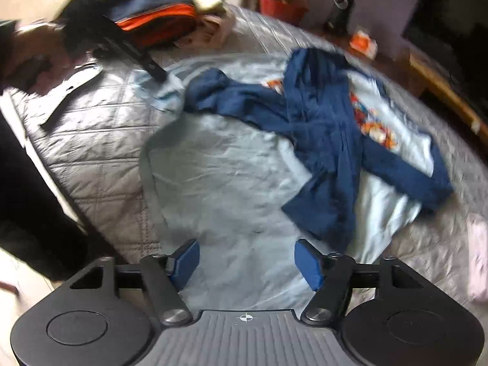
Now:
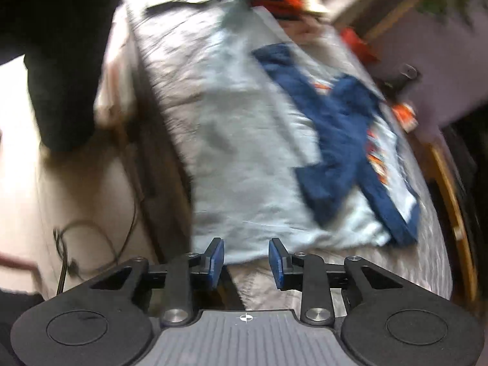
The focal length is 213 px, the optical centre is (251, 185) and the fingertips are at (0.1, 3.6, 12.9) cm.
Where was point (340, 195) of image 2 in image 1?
[350, 206]
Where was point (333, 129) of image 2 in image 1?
[310, 126]
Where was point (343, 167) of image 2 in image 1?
[340, 165]
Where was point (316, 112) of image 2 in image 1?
[280, 120]
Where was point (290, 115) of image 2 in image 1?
[251, 143]
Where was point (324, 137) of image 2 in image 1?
[304, 143]
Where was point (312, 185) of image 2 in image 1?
[311, 216]
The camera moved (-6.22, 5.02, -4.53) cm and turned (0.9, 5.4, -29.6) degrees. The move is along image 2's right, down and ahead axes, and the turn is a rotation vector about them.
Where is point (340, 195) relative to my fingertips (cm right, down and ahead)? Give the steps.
Match in image 1: (350, 206)
Lens distortion: small
Without the rotation = (350, 206) rotated by (-0.9, -5.4, 29.6) degrees = (305, 248)
Disparity in y = 248 - 195 = 53 px
Pixels from centre = 248 - 185 = 63 px
Depth = (focal length · move down - pixels from centre · move ahead) / disparity = (213 · 5.02 - 63 · (-4.53)) / 53 = (1069.26 - (-285.39)) / 53 = 1354.65 / 53 = 25.6 cm
Right of the camera ≈ 11.4 cm
Down from the camera ≈ 1.2 cm
From the fingertips = (right, down, depth) - fingertips = (11.4, 1.2, 25.6) - (0.1, 3.6, 12.9) = (11.3, -2.4, 12.7) cm
Between the fingers? no
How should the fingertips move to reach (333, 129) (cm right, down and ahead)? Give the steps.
Match in image 1: (310, 126)
Lens distortion: too large to triangulate
Depth by eye ≈ 31.3 cm
Right of the camera ≈ 13.0 cm
Down from the camera ≈ -8.9 cm
From the fingertips = (right, down, depth) - fingertips = (13.0, -8.9, 31.3) - (0.1, 3.6, 12.9) = (12.9, -12.5, 18.4) cm
Between the fingers? no
